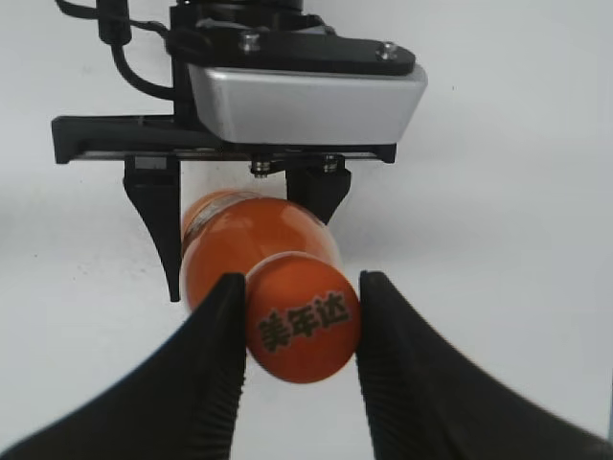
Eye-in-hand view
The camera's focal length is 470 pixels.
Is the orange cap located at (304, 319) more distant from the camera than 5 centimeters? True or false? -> true
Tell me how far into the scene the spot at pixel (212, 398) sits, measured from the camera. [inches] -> approximately 3 inches
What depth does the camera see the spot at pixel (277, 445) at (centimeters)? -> approximately 36 centimeters
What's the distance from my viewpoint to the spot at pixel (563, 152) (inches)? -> approximately 16 inches
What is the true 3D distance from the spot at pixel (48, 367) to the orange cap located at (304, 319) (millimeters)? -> approximately 284 millimeters
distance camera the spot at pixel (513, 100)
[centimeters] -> approximately 39 centimeters
